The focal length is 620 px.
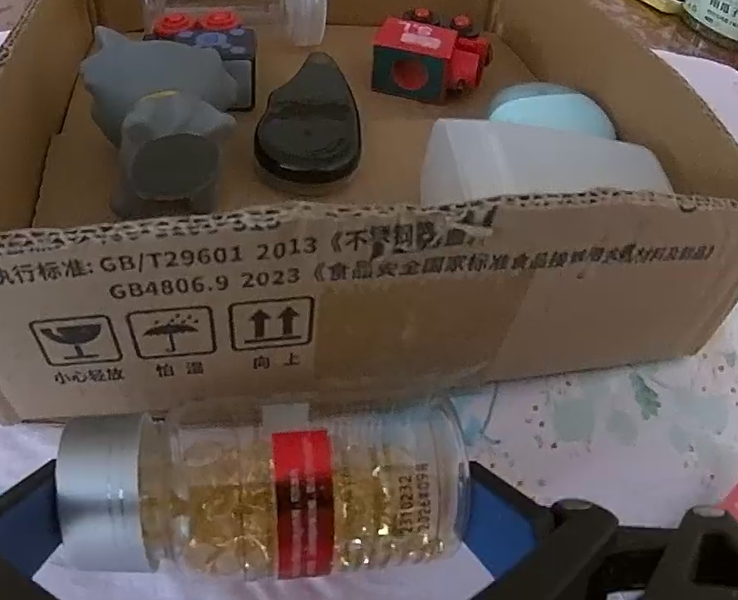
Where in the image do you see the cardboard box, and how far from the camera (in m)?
(356, 296), 0.143 m

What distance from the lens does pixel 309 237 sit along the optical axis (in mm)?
126

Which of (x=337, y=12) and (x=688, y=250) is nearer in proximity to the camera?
(x=688, y=250)

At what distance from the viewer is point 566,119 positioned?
233 mm

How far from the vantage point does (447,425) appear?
135mm

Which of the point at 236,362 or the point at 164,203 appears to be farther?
the point at 164,203

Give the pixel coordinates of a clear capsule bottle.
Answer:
[265, 499]

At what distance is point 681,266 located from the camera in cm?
16.2

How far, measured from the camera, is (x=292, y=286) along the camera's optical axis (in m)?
0.14

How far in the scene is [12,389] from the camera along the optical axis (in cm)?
14.4

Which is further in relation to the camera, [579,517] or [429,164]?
[429,164]

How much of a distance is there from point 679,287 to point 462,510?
0.322ft

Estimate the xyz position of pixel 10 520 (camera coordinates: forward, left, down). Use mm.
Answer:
(94, 64, 41)

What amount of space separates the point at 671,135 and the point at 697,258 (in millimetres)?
78

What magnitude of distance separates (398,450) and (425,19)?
0.22 metres

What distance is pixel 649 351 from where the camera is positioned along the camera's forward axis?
0.646ft

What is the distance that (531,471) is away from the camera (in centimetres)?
17.8

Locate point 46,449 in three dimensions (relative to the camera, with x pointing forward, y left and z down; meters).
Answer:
(0.157, 0.092, 0.043)

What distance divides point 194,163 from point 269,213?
0.07m
